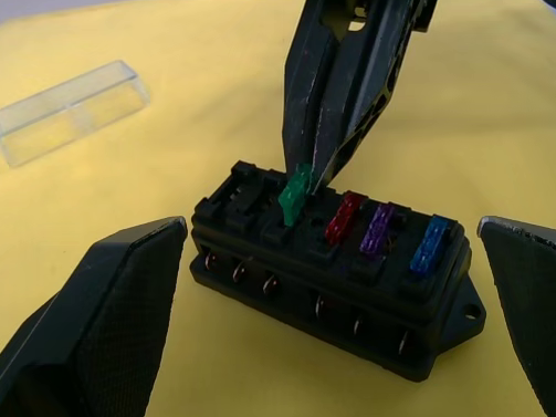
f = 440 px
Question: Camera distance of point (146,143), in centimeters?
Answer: About 25.5cm.

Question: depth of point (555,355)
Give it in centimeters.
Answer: About 7.3cm.

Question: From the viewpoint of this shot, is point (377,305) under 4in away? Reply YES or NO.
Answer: NO.

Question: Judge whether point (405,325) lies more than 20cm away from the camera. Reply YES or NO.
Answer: NO.

